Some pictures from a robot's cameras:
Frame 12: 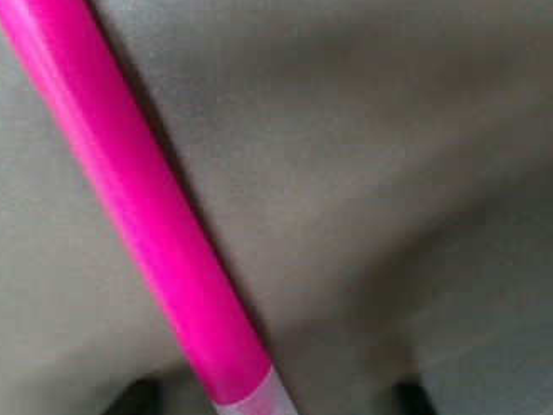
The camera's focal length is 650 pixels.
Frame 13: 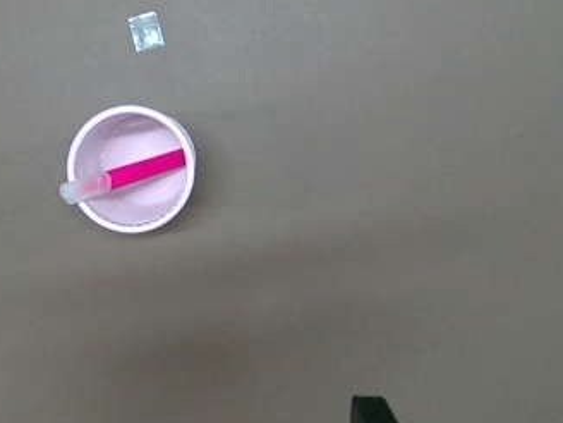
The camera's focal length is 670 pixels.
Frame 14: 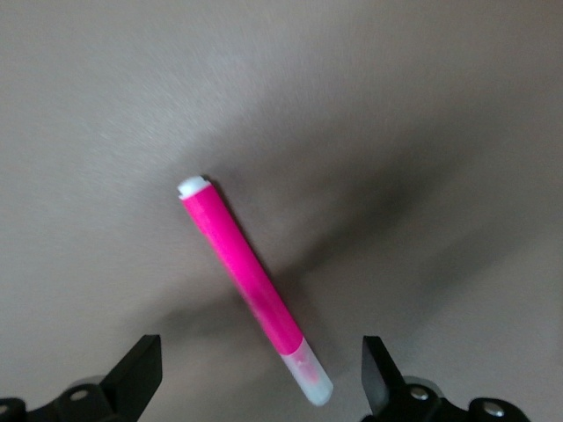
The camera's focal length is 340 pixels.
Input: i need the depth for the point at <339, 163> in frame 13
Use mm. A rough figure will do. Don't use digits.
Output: five hundred seventy-eight millimetres
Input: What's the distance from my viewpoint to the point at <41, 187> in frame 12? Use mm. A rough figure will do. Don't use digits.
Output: one hundred thirty-six millimetres
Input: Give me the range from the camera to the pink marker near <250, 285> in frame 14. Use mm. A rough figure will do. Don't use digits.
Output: one hundred fifty-eight millimetres
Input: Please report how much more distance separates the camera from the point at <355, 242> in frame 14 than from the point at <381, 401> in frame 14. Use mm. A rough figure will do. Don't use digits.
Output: fifty-one millimetres
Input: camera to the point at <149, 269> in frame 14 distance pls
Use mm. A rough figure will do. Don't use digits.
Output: one hundred sixty-five millimetres
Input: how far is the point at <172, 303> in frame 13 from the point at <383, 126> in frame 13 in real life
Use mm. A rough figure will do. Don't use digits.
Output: two hundred thirty-nine millimetres
